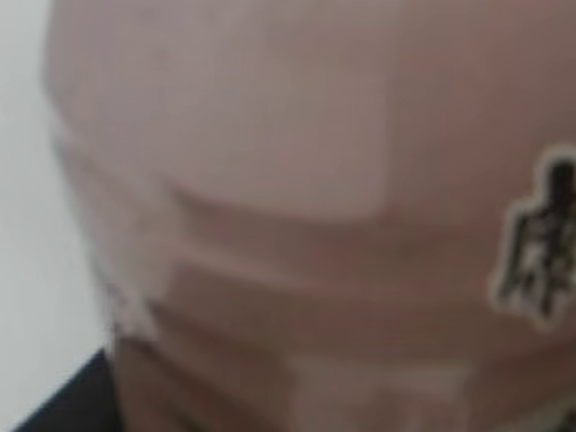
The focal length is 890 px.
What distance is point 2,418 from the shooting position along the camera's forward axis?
0.844 feet

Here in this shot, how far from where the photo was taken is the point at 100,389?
98 millimetres

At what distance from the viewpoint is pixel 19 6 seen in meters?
0.38

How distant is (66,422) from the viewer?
0.09 metres

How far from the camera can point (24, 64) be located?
0.35m
